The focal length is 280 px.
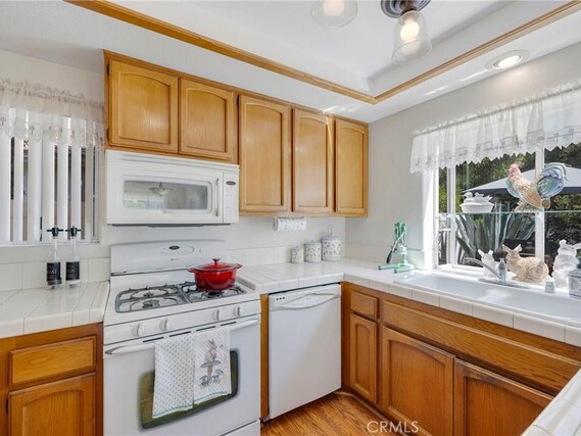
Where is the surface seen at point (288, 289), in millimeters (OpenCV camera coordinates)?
(-15, 461, 1805)

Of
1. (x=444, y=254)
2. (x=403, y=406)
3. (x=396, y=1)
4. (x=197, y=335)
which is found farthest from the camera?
(x=444, y=254)

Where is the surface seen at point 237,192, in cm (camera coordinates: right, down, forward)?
(-35, -17, 185)

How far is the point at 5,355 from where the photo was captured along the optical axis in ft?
3.53

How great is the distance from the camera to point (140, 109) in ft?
5.15

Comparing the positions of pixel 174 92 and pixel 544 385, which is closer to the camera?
pixel 544 385

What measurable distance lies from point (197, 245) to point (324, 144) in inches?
51.7

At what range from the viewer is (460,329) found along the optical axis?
1.40m

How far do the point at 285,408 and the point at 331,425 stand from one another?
32cm

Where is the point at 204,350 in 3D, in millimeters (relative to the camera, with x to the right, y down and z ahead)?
(-433, 668, 1399)

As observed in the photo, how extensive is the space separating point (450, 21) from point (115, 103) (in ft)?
6.17

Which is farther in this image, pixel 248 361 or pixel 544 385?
pixel 248 361

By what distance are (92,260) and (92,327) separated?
2.05 feet

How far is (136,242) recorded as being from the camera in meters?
1.80

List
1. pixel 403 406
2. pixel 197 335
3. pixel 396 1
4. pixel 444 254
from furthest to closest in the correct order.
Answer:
pixel 444 254, pixel 403 406, pixel 197 335, pixel 396 1

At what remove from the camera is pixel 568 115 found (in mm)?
1485

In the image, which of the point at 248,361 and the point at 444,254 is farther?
the point at 444,254

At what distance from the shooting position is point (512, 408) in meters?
1.22

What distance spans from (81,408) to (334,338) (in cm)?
145

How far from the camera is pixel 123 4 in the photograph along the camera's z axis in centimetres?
121

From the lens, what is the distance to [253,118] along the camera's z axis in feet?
6.57

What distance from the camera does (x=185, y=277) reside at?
188 cm

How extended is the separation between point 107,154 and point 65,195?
493mm
